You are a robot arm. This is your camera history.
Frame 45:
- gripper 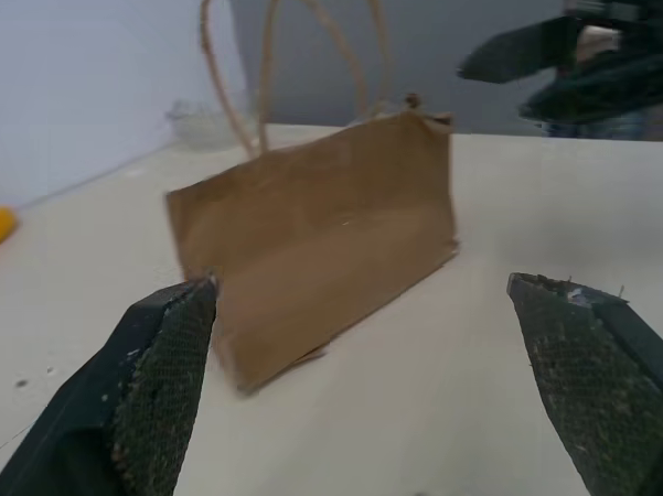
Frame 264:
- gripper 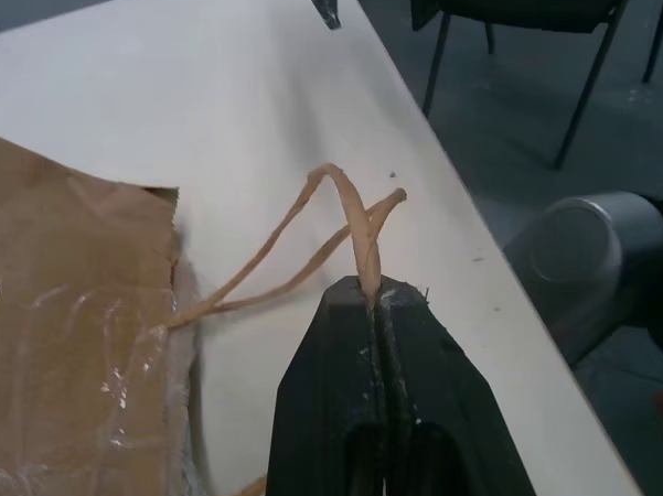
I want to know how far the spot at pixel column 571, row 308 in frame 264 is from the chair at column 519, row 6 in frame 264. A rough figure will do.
84 cm
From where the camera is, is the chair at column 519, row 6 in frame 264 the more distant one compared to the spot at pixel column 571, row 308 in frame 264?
yes
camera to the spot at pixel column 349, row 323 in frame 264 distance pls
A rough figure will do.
8 cm
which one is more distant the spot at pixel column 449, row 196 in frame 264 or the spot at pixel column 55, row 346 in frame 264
the spot at pixel column 449, row 196 in frame 264
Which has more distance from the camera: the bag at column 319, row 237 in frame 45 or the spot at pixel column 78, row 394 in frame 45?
the bag at column 319, row 237 in frame 45
